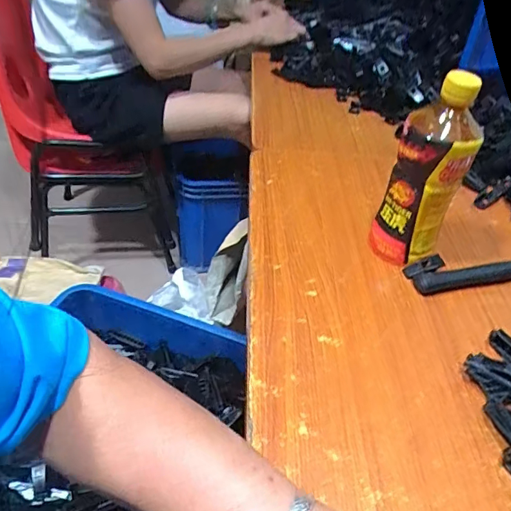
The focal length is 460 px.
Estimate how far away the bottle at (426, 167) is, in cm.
45.1
